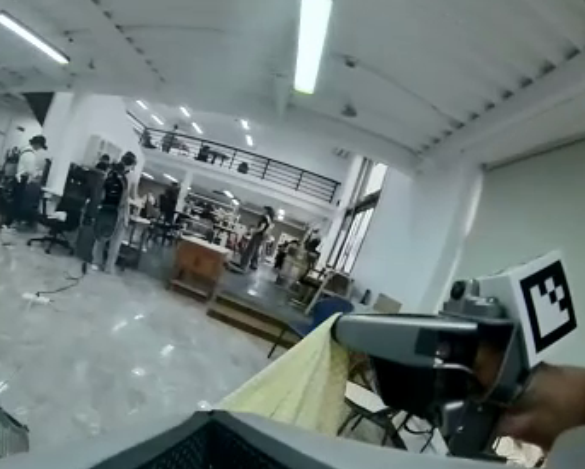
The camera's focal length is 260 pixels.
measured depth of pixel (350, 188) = 521.0cm
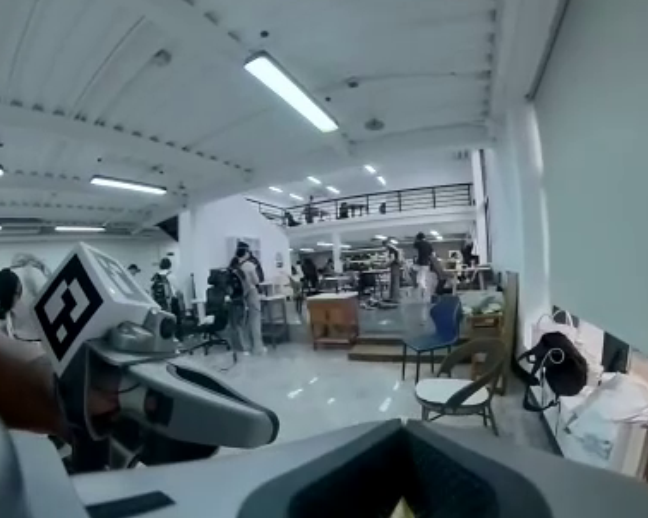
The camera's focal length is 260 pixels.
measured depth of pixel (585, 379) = 77.2cm
